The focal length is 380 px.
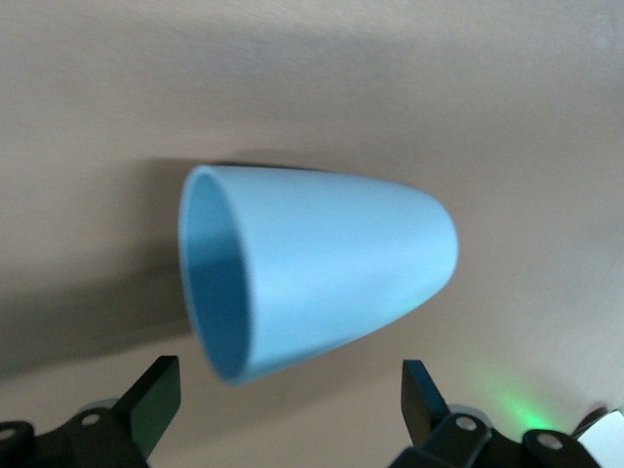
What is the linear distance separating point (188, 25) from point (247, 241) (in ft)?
0.271

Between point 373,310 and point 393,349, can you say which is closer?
point 373,310

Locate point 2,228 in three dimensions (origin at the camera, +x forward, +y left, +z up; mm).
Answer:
(130, 109, 3)

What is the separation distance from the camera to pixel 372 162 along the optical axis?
0.611ft

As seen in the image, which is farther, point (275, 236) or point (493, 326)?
point (493, 326)

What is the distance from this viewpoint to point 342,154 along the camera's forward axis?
0.579 ft

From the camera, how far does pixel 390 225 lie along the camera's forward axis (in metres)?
0.131

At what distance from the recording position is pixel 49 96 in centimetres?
12.0

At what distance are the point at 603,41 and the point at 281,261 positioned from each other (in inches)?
9.58

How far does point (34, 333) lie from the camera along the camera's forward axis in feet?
0.495

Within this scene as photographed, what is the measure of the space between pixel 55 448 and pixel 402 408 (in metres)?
0.116

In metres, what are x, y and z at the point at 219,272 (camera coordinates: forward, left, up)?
(0.155, 0.039, -0.014)

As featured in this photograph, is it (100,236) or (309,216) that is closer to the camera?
(309,216)

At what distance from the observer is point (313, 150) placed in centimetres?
16.9

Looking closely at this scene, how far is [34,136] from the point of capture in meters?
0.122

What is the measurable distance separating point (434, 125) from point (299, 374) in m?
0.164

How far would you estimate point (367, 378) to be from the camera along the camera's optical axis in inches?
10.51

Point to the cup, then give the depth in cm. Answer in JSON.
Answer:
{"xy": [322, 267], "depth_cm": 11.0}
